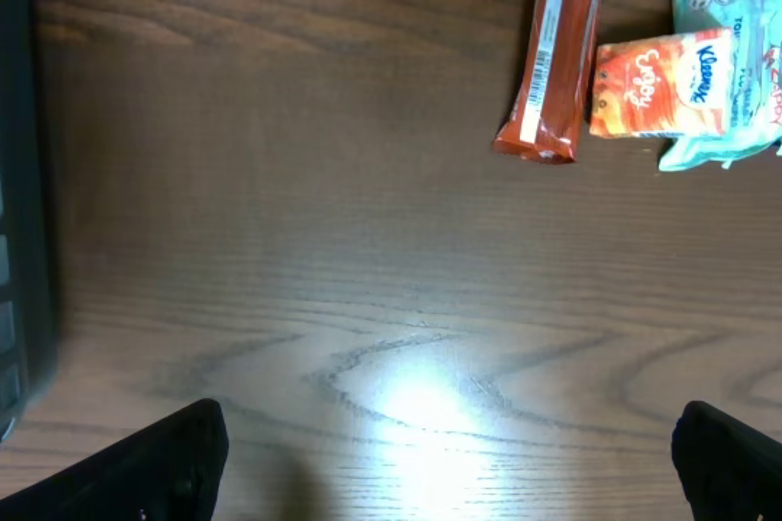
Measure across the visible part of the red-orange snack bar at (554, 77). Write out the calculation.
Physical size ≈ 4.0 cm
Endpoints: (524, 70), (589, 86)
Apparent size = √((589 - 524)² + (86 - 70)²) = 67 px
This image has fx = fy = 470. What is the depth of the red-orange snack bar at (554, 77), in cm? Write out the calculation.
Depth = focal length × physical size / apparent size = 470 × 4.0 / 67 = 28.1 cm
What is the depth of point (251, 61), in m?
0.287
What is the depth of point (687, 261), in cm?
32.9
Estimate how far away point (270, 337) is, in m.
0.315
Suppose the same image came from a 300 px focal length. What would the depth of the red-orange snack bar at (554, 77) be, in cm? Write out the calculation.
Depth = focal length × physical size / apparent size = 300 × 4.0 / 67 = 17.9 cm
